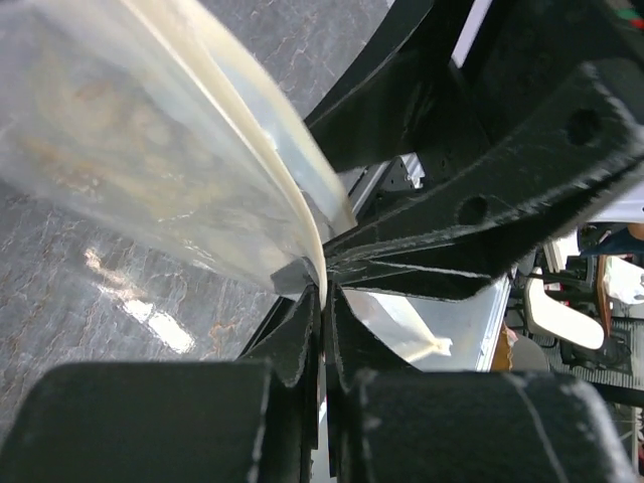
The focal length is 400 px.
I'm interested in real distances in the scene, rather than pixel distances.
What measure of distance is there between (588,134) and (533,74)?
0.037 metres

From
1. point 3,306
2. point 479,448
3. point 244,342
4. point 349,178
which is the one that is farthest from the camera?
point 349,178

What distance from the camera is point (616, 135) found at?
0.256 feet

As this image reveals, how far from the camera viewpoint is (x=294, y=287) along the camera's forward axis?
0.147 metres

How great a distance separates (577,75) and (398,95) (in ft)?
0.236

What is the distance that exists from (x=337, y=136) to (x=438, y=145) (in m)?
0.045

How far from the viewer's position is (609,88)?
0.079m

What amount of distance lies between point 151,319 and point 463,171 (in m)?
0.277

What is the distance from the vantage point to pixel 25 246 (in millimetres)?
248

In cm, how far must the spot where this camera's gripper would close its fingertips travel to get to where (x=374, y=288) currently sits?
2.2

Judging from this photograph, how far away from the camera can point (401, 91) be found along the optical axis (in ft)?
0.481

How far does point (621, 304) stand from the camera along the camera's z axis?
3.003 m

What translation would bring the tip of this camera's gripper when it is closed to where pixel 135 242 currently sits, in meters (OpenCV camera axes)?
(-0.145, -0.019, 0.151)

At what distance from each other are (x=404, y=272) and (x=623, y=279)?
11.175ft

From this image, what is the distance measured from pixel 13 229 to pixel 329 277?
0.725 feet

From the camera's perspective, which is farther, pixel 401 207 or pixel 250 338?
pixel 250 338

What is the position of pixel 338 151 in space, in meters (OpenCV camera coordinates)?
(0.005, -0.038, 0.165)

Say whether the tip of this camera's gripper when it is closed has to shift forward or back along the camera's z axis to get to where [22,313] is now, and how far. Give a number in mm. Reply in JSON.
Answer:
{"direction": "forward", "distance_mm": 96}

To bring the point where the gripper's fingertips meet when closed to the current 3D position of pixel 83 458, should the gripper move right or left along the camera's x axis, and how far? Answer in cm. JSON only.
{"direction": "left", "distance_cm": 1.7}

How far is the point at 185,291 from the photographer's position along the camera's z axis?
332 millimetres

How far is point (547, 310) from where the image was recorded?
8.956 feet

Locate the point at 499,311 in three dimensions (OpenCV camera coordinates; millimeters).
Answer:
(420, 168, 960)

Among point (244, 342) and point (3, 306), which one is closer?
point (3, 306)

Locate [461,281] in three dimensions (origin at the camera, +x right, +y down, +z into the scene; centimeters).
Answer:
(5.4, 1.5, 15.8)

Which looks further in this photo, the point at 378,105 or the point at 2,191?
the point at 2,191

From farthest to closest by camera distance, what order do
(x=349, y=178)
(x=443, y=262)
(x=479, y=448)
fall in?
(x=349, y=178) > (x=443, y=262) > (x=479, y=448)

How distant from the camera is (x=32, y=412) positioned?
1.25 inches
